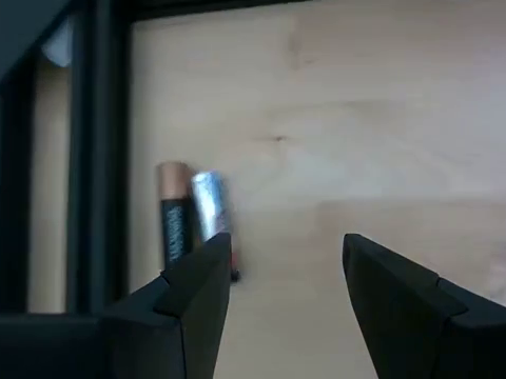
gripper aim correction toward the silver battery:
0.033 m left; 0.009 m up
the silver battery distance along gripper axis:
0.047 m
